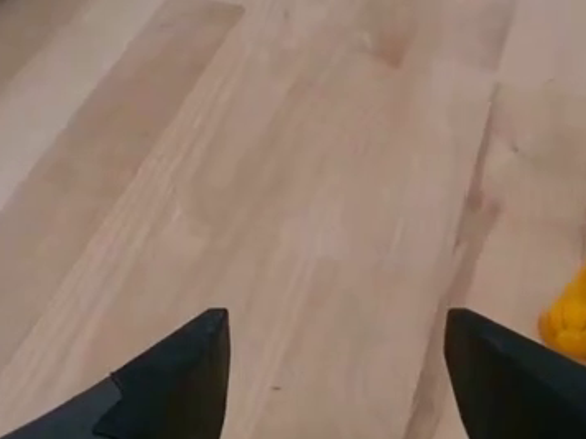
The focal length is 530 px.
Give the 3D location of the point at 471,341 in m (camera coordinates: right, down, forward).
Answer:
(0.031, 0.021, 0.091)

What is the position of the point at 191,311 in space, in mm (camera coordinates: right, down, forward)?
(-38, 35, 199)

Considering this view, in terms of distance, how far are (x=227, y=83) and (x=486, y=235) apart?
0.14 meters

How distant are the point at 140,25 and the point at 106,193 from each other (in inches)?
4.57

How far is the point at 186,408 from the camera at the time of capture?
7.8cm

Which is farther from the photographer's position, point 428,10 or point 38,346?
point 428,10

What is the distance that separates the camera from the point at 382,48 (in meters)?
0.28

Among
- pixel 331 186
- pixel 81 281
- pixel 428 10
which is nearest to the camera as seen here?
pixel 81 281

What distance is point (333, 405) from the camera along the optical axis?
178 millimetres

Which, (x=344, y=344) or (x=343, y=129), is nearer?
(x=344, y=344)

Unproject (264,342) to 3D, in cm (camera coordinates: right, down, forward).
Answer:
(-1.0, 4.5, 19.1)

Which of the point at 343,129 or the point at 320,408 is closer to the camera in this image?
the point at 320,408

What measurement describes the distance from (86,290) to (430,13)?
22.6 centimetres

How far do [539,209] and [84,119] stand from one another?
0.688ft

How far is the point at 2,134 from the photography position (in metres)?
0.26

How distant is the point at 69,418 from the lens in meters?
0.06

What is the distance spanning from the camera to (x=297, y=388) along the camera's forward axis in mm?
181

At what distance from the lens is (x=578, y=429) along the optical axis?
6.3 cm

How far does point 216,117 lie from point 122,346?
11.7 cm

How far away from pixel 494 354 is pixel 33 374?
16.6 centimetres

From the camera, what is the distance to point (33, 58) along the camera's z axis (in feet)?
0.94

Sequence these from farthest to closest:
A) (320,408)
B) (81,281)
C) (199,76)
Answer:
(199,76)
(81,281)
(320,408)

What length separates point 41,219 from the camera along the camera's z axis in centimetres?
22.6
